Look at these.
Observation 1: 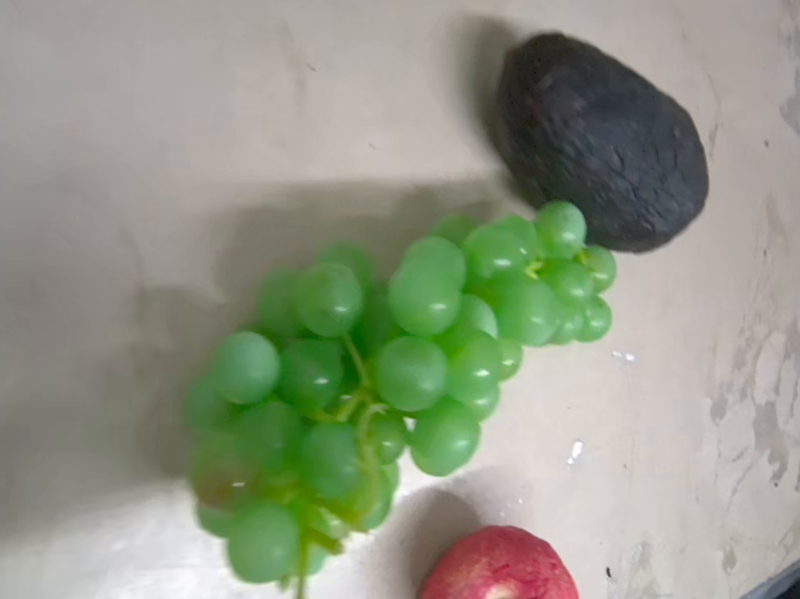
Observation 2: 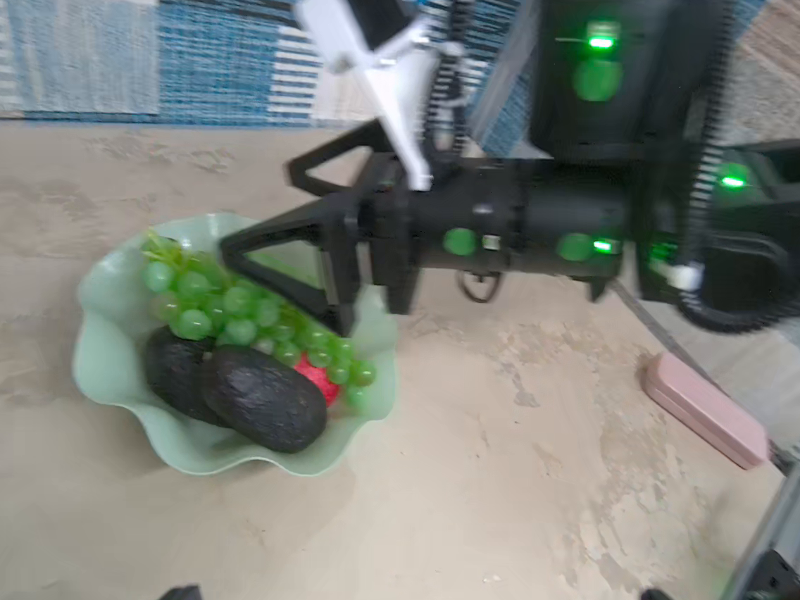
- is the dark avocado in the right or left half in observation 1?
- Right
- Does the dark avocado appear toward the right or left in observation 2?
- Left
